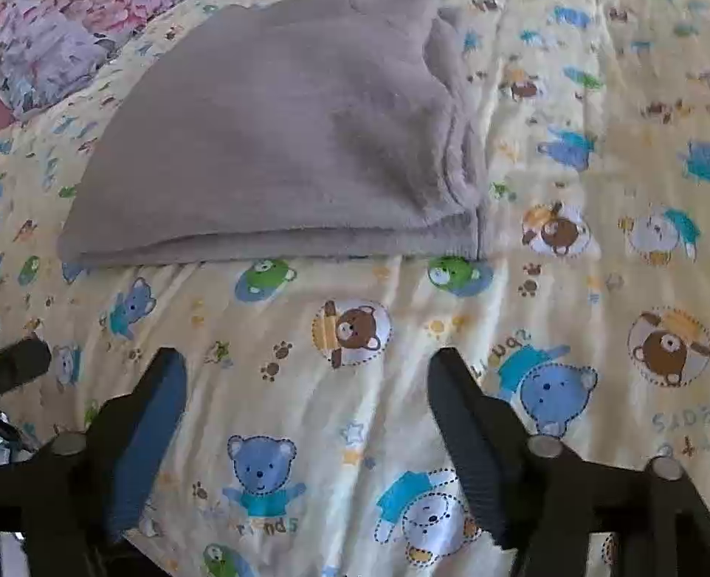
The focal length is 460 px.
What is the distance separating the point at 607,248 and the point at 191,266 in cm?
19.4

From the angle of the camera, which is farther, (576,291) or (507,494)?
(576,291)

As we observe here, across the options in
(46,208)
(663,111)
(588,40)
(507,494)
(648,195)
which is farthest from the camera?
(46,208)

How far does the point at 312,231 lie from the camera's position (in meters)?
0.189

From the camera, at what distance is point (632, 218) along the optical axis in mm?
168

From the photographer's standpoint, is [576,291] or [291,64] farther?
[291,64]

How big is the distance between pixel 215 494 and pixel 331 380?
6.6cm

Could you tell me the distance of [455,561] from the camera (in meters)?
0.125

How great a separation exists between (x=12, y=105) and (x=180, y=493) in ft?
2.194

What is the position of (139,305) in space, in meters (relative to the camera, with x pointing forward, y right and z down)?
(0.214, -0.109, 0.011)

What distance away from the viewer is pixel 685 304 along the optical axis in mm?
133

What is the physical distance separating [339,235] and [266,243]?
0.033 metres

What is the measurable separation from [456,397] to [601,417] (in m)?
0.067

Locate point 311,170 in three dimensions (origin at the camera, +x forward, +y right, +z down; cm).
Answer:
(18.2, -1.8, -4.8)

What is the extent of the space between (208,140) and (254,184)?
43 mm

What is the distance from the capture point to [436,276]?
7.13 inches

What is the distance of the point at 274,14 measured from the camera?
1.100 feet

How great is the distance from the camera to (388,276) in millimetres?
186

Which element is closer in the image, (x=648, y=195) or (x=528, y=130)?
(x=648, y=195)

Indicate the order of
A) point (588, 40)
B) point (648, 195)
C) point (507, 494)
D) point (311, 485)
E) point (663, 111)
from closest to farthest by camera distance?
point (507, 494) < point (311, 485) < point (648, 195) < point (663, 111) < point (588, 40)

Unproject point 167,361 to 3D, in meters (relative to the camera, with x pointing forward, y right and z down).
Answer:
(0.103, -0.045, 0.019)

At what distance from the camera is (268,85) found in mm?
207

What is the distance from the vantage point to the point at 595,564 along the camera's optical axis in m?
0.108
